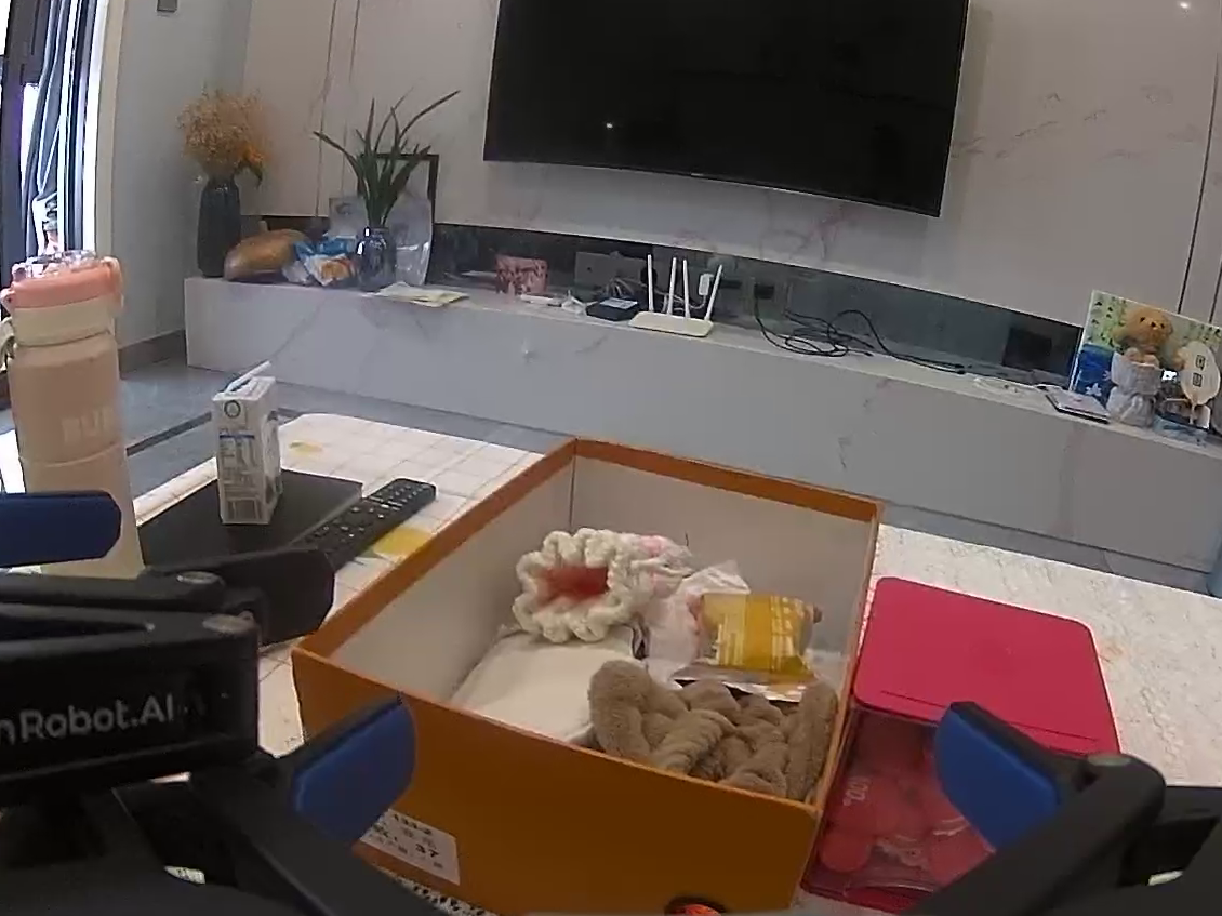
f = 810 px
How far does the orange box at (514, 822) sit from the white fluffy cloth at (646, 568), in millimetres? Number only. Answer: 166
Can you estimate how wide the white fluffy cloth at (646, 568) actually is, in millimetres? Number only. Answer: 78
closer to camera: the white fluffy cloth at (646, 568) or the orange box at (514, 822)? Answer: orange box
